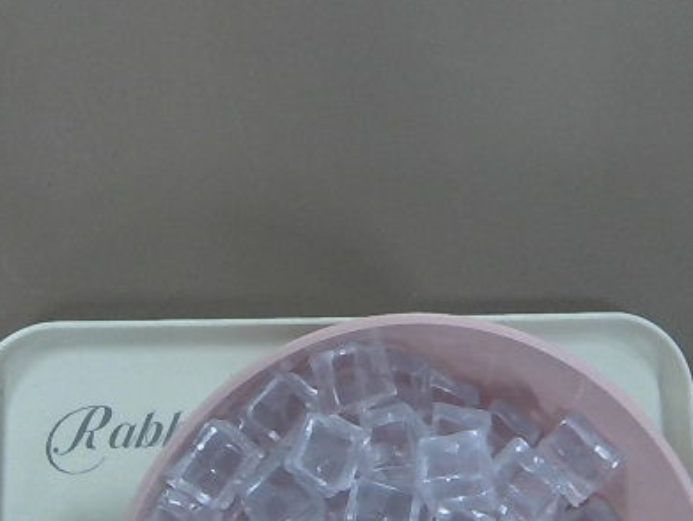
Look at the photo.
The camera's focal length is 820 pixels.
Give the depth of the surface at (x=80, y=190) relative to the camera. (Unit: mm) Roughly is fine. Number only. 355
Give the depth of the surface at (x=238, y=332) relative to the camera. (Unit: mm) Roughly is fine. Number only. 355
Give the depth of the surface at (x=557, y=0) relative to the camera. (Unit: mm) Roughly is fine. Number only. 382
Give the depth of the surface at (x=225, y=140) relative to the camera. (Unit: mm) Roughly is fine. Number only. 363
